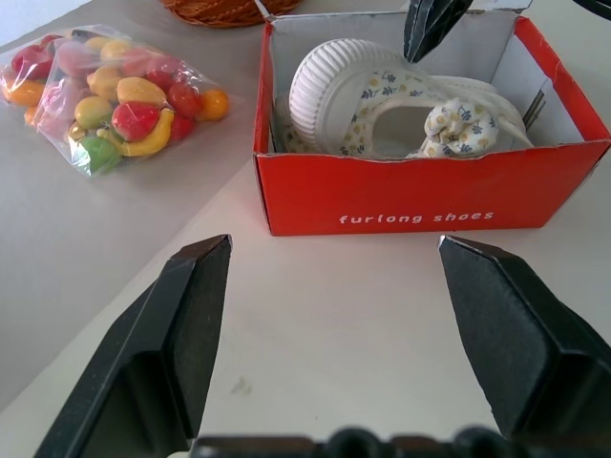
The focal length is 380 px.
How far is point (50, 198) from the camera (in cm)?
30.1
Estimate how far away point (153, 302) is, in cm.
6.8
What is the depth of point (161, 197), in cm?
29.4
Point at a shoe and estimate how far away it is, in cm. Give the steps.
Pixel: (359, 102)
Edges: (290, 91), (520, 114)
Size in the image = sqrt((520 - 290)^2 + (114 - 91)^2) = 231 px
Physical size: about 14.8 cm
Depth = focal length * physical size / size in the image = 380 * 14.8 / 231 = 24.3 cm
